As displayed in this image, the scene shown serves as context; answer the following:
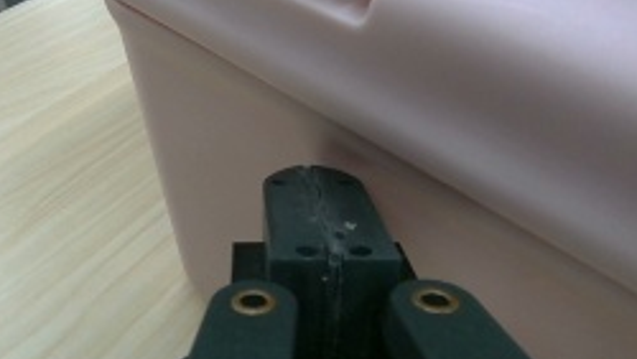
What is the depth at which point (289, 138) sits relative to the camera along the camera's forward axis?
11.8cm

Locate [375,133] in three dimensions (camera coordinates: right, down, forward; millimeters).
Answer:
(9, -8, 93)

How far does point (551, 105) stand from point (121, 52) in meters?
0.304

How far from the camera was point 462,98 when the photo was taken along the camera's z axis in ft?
0.269

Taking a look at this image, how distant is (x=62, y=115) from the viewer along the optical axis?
0.286 meters

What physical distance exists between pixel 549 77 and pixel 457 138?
0.61 inches

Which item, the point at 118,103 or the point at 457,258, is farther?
the point at 118,103

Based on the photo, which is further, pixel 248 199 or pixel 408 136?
pixel 248 199

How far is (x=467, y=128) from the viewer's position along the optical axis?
0.083m

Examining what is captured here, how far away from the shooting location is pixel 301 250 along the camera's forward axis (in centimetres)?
8.3

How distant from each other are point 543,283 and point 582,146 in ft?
0.089

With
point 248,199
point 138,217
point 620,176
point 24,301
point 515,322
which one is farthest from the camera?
point 138,217

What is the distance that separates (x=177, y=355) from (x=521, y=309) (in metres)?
0.136

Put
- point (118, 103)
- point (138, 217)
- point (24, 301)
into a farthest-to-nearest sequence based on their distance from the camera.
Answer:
point (118, 103) → point (138, 217) → point (24, 301)

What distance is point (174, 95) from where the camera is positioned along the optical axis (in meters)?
0.149

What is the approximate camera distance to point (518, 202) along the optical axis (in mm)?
83

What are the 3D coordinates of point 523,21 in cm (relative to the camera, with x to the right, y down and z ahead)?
(2.7, -2.1, 7.6)

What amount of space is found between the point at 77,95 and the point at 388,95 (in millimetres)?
259

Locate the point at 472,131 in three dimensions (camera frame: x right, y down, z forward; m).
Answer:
(0.022, -0.007, 0.083)

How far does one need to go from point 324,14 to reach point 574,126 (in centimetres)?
4.0

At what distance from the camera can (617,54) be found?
0.233ft

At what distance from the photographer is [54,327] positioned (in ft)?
0.656

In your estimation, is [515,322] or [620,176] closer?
[620,176]
